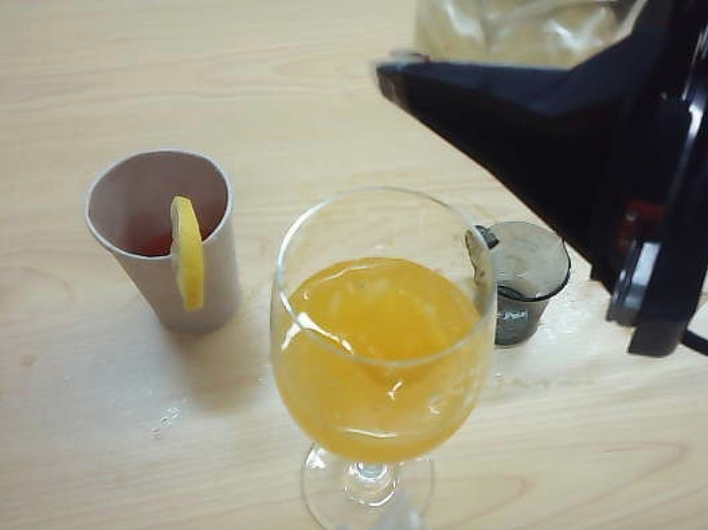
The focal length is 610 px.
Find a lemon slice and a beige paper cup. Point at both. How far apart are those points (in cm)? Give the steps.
Lemon slice: pixel (186, 251), depth ≈ 27.1 cm
Beige paper cup: pixel (132, 195), depth ≈ 34.3 cm
Gap in the image plane ≈ 6.9 cm
Depth gap = 34.3 - 27.1 = 7.2 cm
Total distance = √(gap in the image plane² + depth gap²) = √(6.9² + 7.2²) = 10.0 cm
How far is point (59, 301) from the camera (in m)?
0.39
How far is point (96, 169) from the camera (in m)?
0.44
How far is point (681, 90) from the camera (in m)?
0.14
